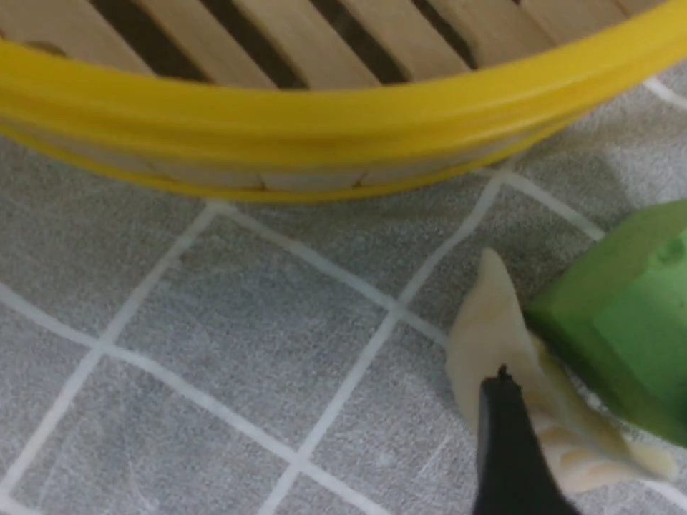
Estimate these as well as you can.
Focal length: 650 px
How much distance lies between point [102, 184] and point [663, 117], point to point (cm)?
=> They're about 12.5 cm apart.
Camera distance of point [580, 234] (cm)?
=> 14.7 cm, roughly.
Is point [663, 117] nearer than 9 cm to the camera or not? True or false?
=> false
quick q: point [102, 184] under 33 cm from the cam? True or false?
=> true
